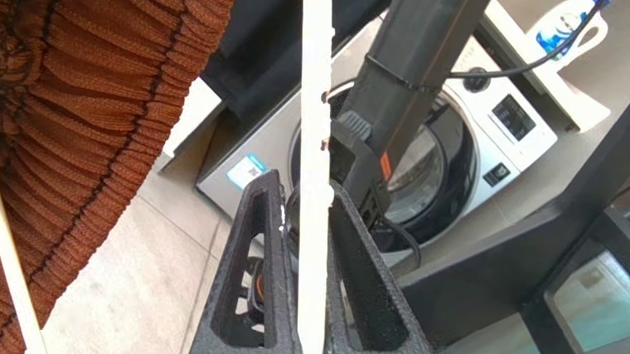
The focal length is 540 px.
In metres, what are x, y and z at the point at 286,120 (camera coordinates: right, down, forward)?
(-0.083, -0.147, 1.442)

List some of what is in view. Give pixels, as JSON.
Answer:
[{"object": "hanger", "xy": [312, 155]}]

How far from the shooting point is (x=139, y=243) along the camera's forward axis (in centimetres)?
123.8

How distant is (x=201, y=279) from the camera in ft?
4.357

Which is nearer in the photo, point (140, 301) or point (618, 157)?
point (618, 157)

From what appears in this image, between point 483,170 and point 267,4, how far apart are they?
100.7 centimetres

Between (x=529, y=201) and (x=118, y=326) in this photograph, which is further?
(x=529, y=201)

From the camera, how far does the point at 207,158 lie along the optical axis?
1.658m

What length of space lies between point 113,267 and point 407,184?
81.2 cm

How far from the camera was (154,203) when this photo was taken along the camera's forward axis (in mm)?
1395

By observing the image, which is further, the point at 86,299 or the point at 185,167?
the point at 185,167

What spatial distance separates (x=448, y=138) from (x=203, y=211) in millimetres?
706

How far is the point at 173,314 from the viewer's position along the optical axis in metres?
1.171

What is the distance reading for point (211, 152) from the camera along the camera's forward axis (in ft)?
5.370

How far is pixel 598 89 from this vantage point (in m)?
1.714

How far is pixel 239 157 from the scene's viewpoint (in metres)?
1.510

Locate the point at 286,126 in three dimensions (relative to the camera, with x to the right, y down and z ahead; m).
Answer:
(-0.083, -0.132, 1.447)

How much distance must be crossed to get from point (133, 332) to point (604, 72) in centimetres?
155.7
